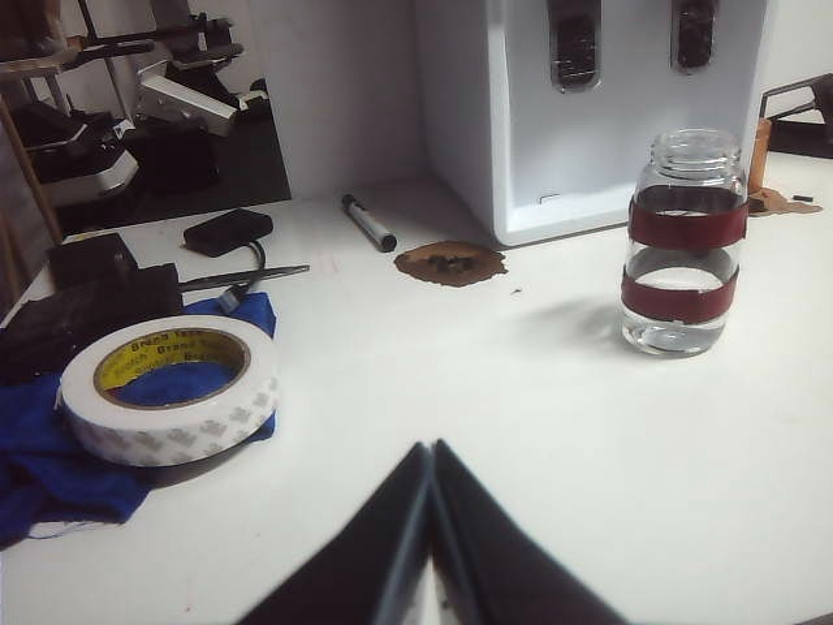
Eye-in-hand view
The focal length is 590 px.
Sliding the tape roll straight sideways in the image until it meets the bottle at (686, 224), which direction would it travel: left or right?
right
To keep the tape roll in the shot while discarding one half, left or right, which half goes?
right
